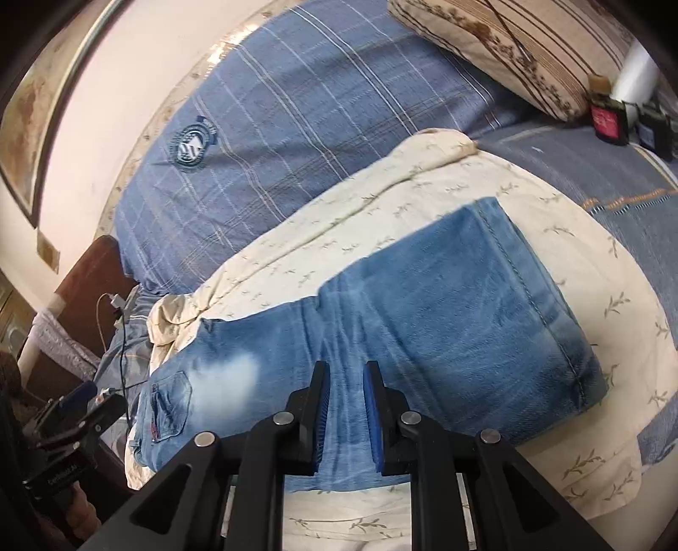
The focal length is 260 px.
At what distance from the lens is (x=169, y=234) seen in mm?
577

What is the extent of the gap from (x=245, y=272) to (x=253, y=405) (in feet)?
0.991

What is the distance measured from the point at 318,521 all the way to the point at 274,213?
516 mm

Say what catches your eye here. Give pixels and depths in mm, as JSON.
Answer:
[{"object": "stitched hem", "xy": [538, 297], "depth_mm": 125}]

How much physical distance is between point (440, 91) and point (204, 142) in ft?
1.633

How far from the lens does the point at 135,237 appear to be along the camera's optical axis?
0.607 m

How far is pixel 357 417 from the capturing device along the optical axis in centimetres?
16.1

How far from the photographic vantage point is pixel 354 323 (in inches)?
7.77

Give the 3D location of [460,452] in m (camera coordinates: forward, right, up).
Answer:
(0.064, 0.036, -0.047)

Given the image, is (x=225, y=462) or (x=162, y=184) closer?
(x=225, y=462)

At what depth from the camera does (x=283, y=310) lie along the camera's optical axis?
259 millimetres

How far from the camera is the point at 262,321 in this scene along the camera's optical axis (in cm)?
27.4

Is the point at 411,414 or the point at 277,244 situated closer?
the point at 411,414

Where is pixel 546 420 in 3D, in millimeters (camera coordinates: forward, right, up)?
(85, 95, -57)

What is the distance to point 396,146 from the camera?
395mm

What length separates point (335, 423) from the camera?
173 millimetres

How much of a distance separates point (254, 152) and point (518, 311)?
1.714ft

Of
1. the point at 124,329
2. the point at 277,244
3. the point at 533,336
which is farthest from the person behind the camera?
the point at 124,329
